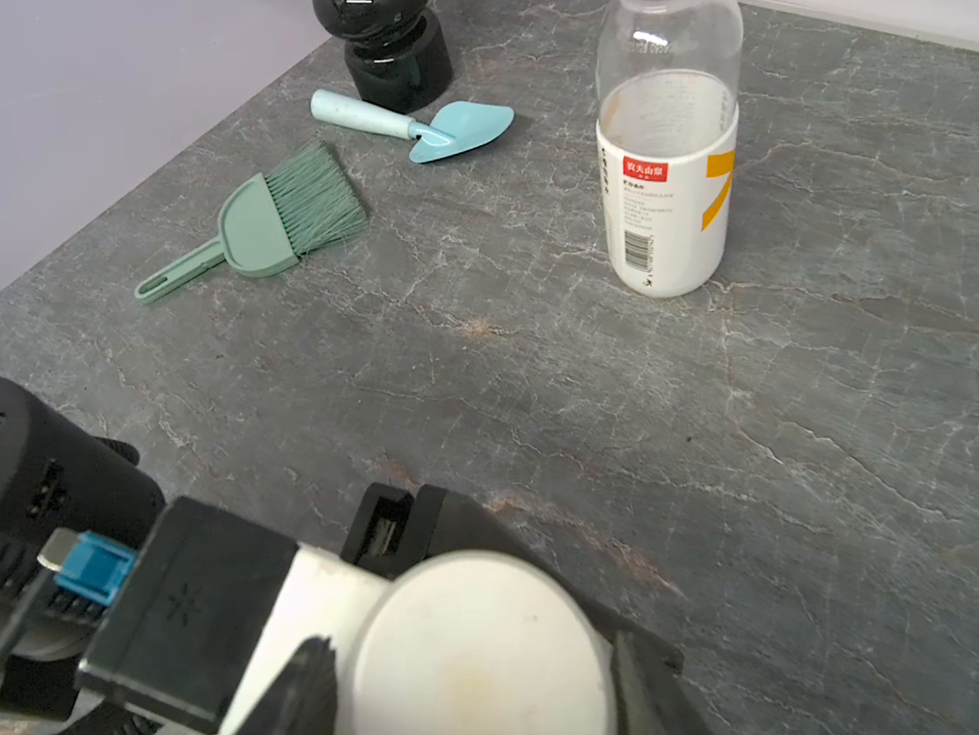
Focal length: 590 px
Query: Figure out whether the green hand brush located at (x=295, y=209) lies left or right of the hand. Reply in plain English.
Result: The lateral correction needed for the green hand brush located at (x=295, y=209) is to the left.
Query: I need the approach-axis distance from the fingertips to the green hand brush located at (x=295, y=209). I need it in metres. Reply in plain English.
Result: Depth-wise, along the approach, the green hand brush located at (x=295, y=209) lies in front of the fingers by 0.418 metres.
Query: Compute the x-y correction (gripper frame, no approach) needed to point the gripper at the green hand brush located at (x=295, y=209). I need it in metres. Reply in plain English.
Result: The in-plane displacement from the gripper axis to the green hand brush located at (x=295, y=209) amounts to 0.145 metres left and 0.040 metres down.
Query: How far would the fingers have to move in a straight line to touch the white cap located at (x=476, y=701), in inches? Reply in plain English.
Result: Right now, the white cap located at (x=476, y=701) is 0.6 inches from the gripper tips.
